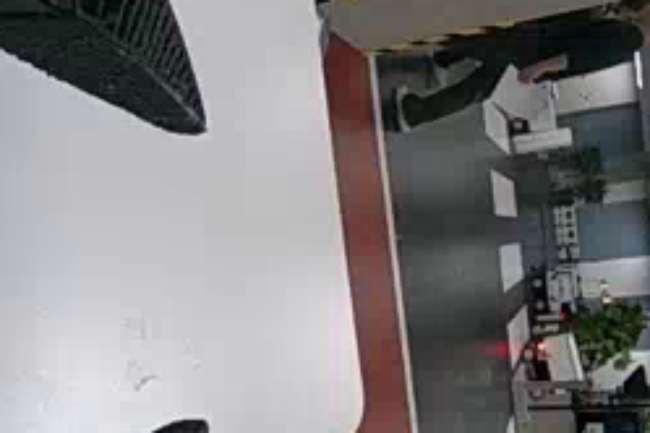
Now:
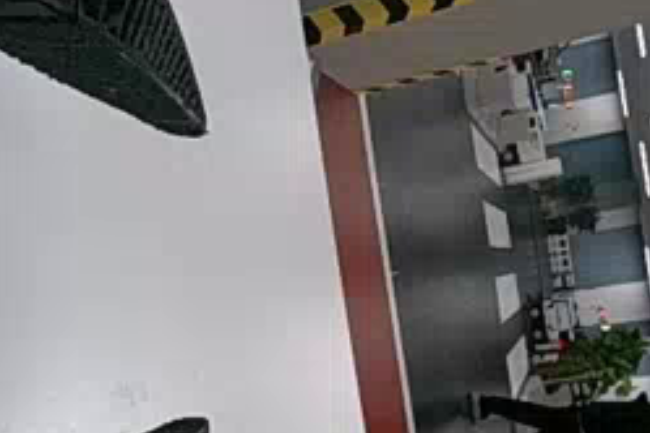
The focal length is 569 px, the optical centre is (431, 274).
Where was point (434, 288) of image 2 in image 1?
[438, 256]
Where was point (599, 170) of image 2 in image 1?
[609, 142]
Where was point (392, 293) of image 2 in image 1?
[396, 257]
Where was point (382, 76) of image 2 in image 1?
[392, 38]
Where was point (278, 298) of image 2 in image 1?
[281, 248]
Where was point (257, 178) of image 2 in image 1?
[263, 132]
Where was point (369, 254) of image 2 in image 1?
[374, 217]
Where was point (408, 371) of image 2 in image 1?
[409, 335]
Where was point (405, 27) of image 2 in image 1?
out of view
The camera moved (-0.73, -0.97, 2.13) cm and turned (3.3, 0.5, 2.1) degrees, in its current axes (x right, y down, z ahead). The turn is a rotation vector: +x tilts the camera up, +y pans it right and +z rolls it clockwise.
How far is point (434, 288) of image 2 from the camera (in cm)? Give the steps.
In image 1: (438, 256)
Lens distortion: small
Without the rotation = (438, 256) rotated by (-3.3, -0.5, -2.1) degrees = (433, 289)
Parallax in x = 433 − 434 = -1 px, too small to triangulate
Estimated depth ≈ 412.2 cm
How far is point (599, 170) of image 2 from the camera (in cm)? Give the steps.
In image 1: (609, 142)
Lens distortion: small
Without the rotation = (609, 142) rotated by (-3.3, -0.5, -2.1) degrees = (597, 170)
Parallax in x = 597 − 599 = -2 px, too small to triangulate
Estimated depth ≈ 975.7 cm
